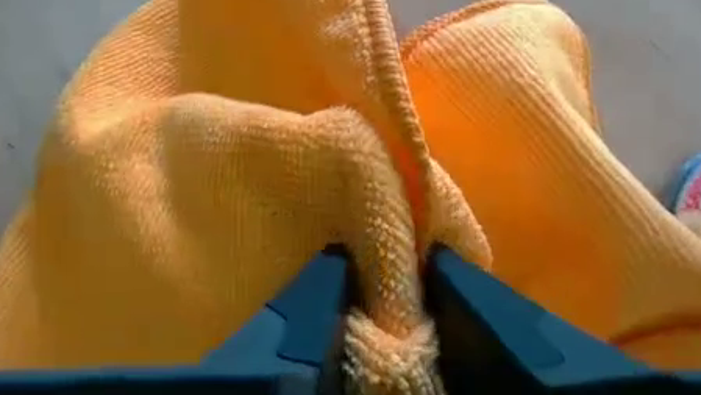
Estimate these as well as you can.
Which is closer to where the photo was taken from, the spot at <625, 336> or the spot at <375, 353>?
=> The spot at <375, 353> is closer.
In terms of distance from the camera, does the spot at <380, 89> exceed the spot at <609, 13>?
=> No
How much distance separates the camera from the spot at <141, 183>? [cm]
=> It's 12.2 cm away.
